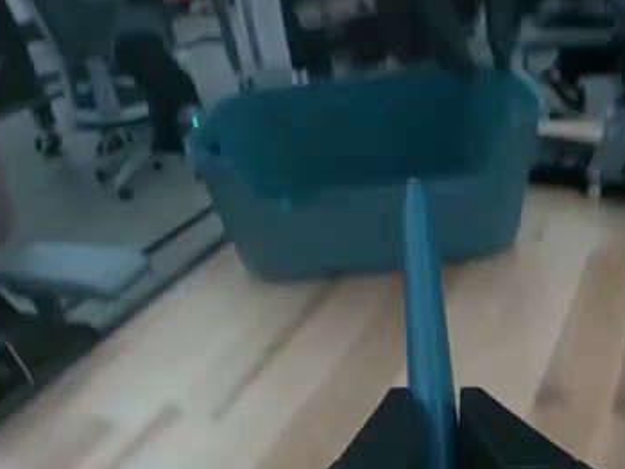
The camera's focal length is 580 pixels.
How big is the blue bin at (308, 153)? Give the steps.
Actual size ≈ 24.6 cm
Edges: (212, 196), (533, 150)
Apparent size = √((533 - 212)² + (196 - 150)²) = 324 px
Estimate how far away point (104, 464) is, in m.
0.350
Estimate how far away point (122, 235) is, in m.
2.580
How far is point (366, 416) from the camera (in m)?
0.359
